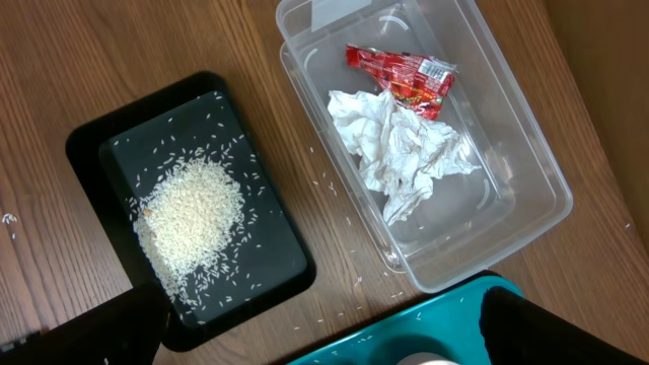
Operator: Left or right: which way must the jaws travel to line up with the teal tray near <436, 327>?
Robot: right
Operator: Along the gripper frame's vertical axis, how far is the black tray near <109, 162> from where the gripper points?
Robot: down 76 mm
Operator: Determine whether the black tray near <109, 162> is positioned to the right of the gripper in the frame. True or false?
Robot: false
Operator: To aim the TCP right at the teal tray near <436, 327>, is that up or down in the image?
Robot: down
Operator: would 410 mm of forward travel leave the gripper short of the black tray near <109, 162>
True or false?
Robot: false
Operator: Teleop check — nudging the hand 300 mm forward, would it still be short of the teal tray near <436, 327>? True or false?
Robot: false
